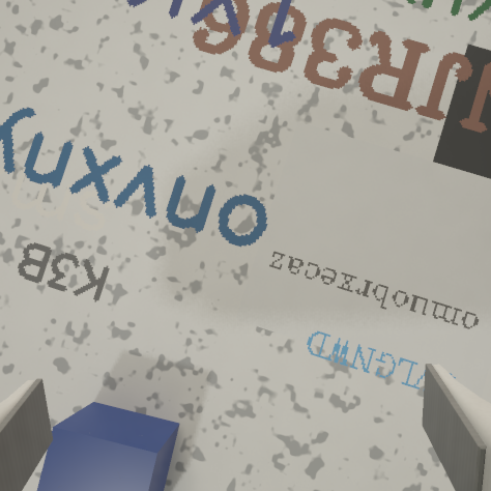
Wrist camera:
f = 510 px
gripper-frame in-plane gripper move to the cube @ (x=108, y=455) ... 38 mm left, then 29 mm down
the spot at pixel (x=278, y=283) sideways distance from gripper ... 12 mm right
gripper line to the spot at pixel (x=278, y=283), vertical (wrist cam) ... 8 mm up
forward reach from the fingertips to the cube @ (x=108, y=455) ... 18 mm
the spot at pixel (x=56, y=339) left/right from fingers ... 66 mm left
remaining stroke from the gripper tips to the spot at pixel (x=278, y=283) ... 62 mm
